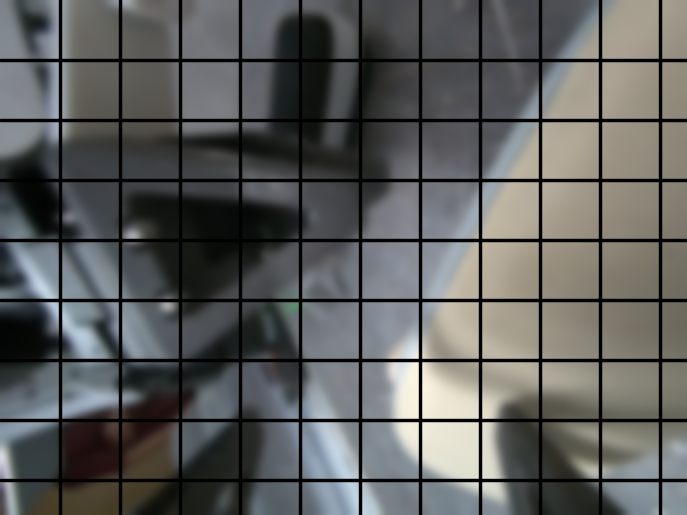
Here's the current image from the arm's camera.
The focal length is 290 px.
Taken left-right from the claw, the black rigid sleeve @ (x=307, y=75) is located 2.0 in to the left.
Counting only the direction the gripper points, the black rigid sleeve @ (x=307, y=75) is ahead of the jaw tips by 6.0 in.
